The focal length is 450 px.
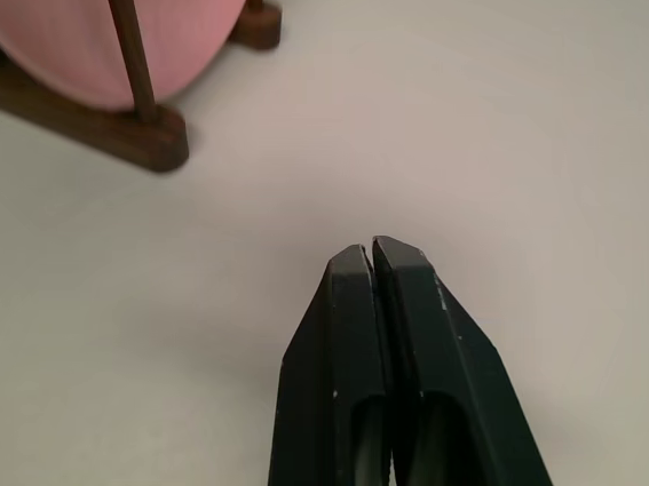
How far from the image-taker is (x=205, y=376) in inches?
6.20

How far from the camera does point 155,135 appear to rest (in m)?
0.191

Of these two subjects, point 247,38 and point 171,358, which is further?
point 247,38

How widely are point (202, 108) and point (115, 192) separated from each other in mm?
64

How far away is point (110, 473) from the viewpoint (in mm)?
141

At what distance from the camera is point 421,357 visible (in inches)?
2.41

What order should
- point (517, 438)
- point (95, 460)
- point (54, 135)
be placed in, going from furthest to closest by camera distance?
point (54, 135) → point (95, 460) → point (517, 438)

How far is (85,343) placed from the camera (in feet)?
0.529

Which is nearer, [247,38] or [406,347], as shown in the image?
[406,347]

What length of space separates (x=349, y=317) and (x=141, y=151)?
0.515ft

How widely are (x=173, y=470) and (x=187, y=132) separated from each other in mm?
149

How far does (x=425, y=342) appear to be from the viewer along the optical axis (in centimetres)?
6.3

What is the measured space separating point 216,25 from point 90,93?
0.082m

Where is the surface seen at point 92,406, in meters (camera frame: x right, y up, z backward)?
(-0.077, -0.054, -0.150)

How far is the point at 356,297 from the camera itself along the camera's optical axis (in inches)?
2.82

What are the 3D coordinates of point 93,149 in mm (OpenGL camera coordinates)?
(-107, 44, -207)

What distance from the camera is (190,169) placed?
208 millimetres

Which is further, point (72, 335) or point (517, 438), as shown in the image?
point (72, 335)

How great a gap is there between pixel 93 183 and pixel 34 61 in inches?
2.14

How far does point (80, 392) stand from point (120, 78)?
4.90 inches

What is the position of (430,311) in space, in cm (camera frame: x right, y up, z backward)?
(1.6, -1.0, -6.8)

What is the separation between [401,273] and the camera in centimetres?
7.4

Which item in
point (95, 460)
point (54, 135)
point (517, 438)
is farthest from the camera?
point (54, 135)
